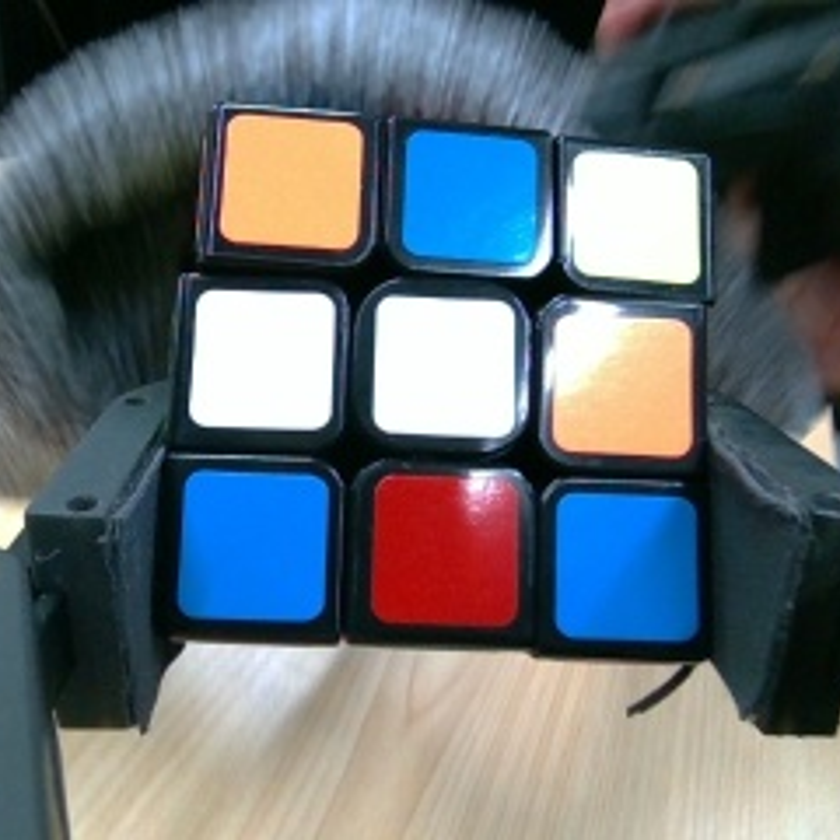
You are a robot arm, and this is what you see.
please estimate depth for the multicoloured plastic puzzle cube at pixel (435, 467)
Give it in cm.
roughly 8.5 centimeters

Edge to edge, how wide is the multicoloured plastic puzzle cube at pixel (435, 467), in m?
roughly 0.060 meters

